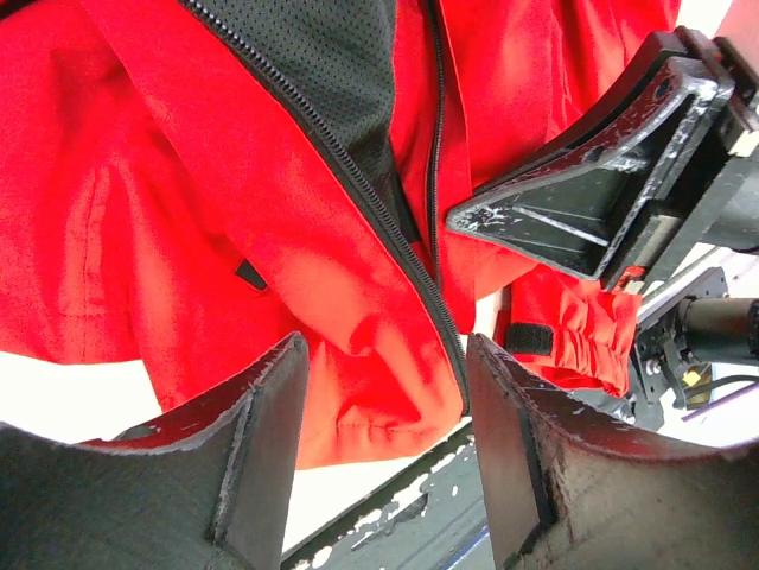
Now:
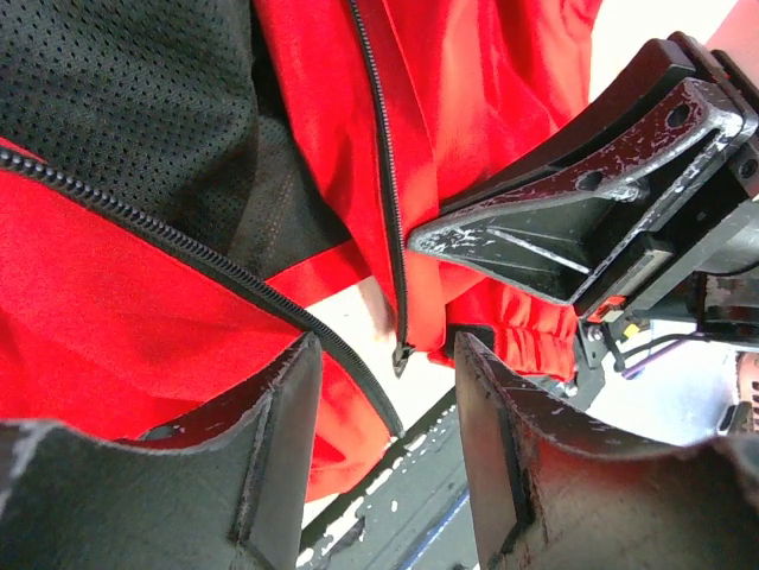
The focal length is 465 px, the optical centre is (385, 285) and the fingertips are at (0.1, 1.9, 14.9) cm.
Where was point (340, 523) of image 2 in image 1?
[406, 493]
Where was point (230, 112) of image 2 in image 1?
[377, 100]
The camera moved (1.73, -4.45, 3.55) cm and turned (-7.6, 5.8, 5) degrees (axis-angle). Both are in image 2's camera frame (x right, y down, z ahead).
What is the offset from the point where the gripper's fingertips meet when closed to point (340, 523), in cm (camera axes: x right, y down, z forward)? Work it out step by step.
Same point in image 1: (406, 493)
Lens distortion: small
Corrected for the turn = (406, 493) rotated by (7.6, -5.8, -5) degrees = (374, 422)
Shift in y = 422 − 523 = -101 px
Pixels from centre = 422 − 285 = 137 px
Depth = (focal length × move down − pixels from centre × move ahead) / shift = (465 × (-4.45) − 137 × 3.55) / (-101) = (-2069.25 − 486.35) / (-101) = -2555.6 / (-101) = 25.3 cm
Right of the camera = (x − centre x) × depth / focal length = (340 − 385) × 25.3 / 465 = -2.4 cm
Down from the camera = (y − centre y) × depth / focal length = (523 − 285) × 25.3 / 465 = 12.9 cm
Offset = (right, down, depth) − fingertips = (-2.4, 12.9, 25.3) − (0.1, 1.9, 14.9) = (-2.5, 11.0, 10.4) cm
Between the fingers? no
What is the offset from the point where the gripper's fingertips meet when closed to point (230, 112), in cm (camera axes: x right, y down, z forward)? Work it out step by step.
Same point in image 1: (377, 100)
Lens distortion: small
Corrected for the turn = (377, 100) rotated by (7.6, -5.8, -5) degrees = (307, 26)
Shift in y = 26 − 112 = -86 px
Pixels from centre = 26 − 285 = -259 px
Depth = (focal length × move down − pixels from centre × move ahead) / shift = (465 × (-4.45) − (-259) × 3.55) / (-86) = (-2069.25 − (-919.45)) / (-86) = -1149.8 / (-86) = 13.4 cm
Right of the camera = (x − centre x) × depth / focal length = (230 − 385) × 13.4 / 465 = -4.5 cm
Down from the camera = (y − centre y) × depth / focal length = (112 − 285) × 13.4 / 465 = -5.0 cm
Offset = (right, down, depth) − fingertips = (-4.5, -5.0, 13.4) − (0.1, 1.9, 14.9) = (-4.6, -6.9, -1.5) cm
Between the fingers? no
